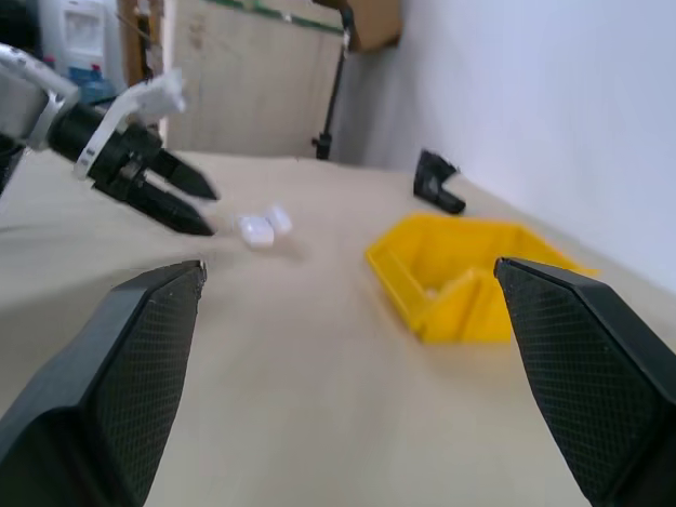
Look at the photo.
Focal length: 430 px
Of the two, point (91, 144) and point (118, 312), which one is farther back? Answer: Point (91, 144) is the farther one.
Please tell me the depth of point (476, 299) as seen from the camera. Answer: It's about 37.0 cm away.
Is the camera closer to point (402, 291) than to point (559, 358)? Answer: No.
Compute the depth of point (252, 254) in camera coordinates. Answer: 46.9 cm or so.
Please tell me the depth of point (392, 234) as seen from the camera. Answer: That's 45.4 cm.
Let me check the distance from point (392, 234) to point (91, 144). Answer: Roughly 28.7 cm in a straight line.
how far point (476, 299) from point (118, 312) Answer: Straight line: 34.1 cm.
